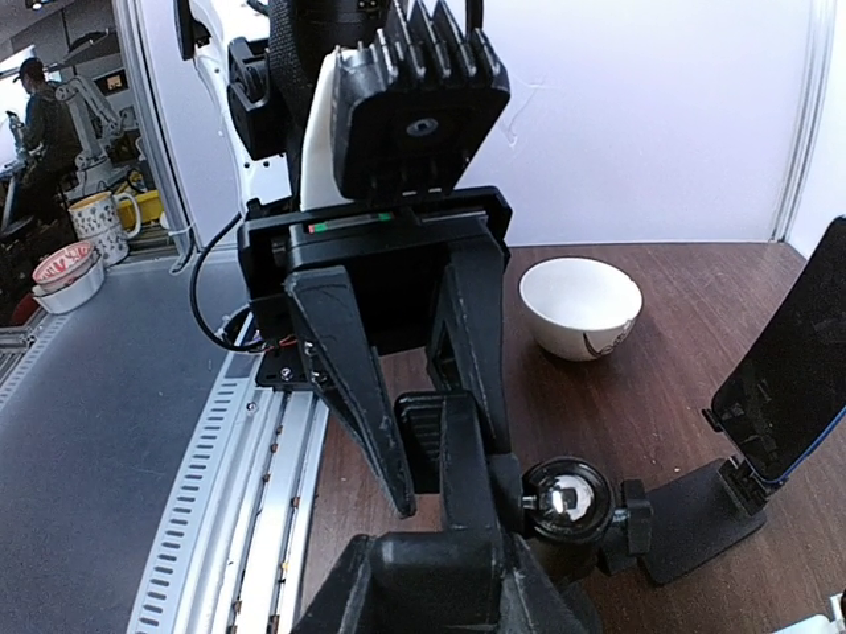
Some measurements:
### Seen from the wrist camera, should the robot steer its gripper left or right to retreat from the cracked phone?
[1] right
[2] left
2

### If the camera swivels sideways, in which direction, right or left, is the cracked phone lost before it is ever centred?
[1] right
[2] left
2

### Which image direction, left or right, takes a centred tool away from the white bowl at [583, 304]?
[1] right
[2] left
2

